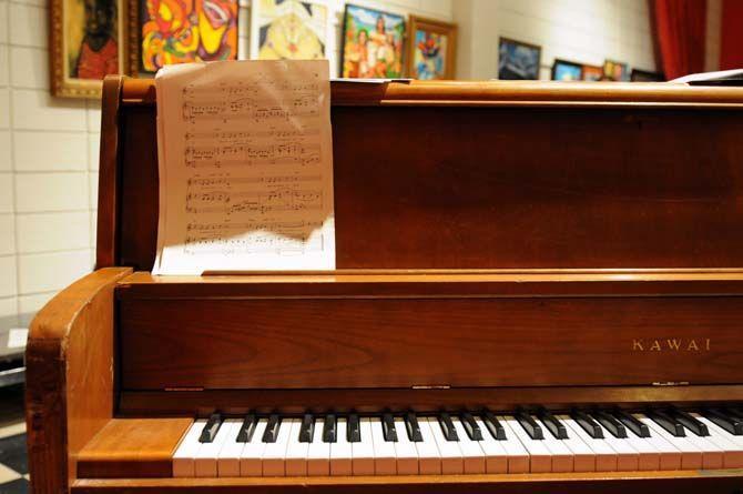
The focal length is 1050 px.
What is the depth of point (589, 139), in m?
1.455
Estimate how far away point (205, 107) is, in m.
1.400
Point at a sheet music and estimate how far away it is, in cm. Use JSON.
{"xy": [244, 167], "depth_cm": 139.5}
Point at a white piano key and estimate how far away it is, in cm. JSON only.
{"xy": [679, 444], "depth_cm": 125.9}
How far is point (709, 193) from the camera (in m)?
1.463
